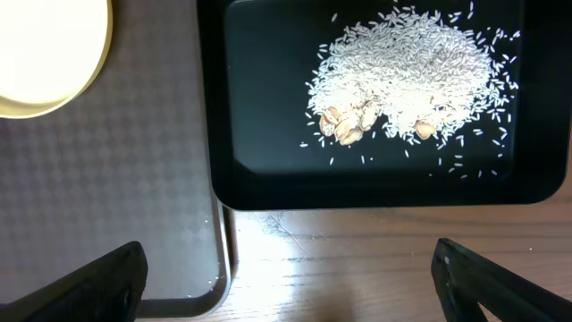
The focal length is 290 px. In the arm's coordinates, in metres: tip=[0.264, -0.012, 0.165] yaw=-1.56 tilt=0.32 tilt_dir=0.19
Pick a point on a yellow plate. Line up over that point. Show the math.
Yellow plate: at (54, 30)
Spot straight below the gripper: (295, 175)
Offset right in the picture ≈ -0.220 m
Offset up in the picture ≈ 0.131 m
Picture right, in the arm's axes = (cos(yaw), sin(yaw)) = (cos(-1.56), sin(-1.56)) = (0.011, -1.000)
Picture up, in the arm's axes = (-sin(yaw), cos(yaw)) = (1.000, 0.011)
Move = offset right * picture right + offset up * picture up = -0.220 * (0.011, -1.000) + 0.131 * (1.000, 0.011) = (0.129, 0.221) m
Target = tip + move = (0.264, -0.012) + (0.129, 0.221) = (0.393, 0.209) m
Length of the move = sqrt(0.129^2 + 0.221^2) = 0.256 m
Lined up before moving (within 0.02 m)? 0.256 >= 0.02, so no
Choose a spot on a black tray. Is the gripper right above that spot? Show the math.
Black tray: at (263, 36)
Spot straight below the gripper: (295, 175)
Offset right in the picture ≈ -0.029 m
Offset up in the picture ≈ 0.123 m
Picture right, in the arm's axes = (cos(yaw), sin(yaw)) = (cos(-1.56), sin(-1.56)) = (0.011, -1.000)
Picture up, in the arm's axes = (-sin(yaw), cos(yaw)) = (1.000, 0.011)
Move = offset right * picture right + offset up * picture up = -0.029 * (0.011, -1.000) + 0.123 * (1.000, 0.011) = (0.123, 0.030) m
Target = tip + move = (0.264, -0.012) + (0.123, 0.030) = (0.387, 0.018) m
Length of the move = sqrt(0.123^2 + 0.030^2) = 0.127 m
Lined up (within 0.02 m)? 0.127 >= 0.02, so no
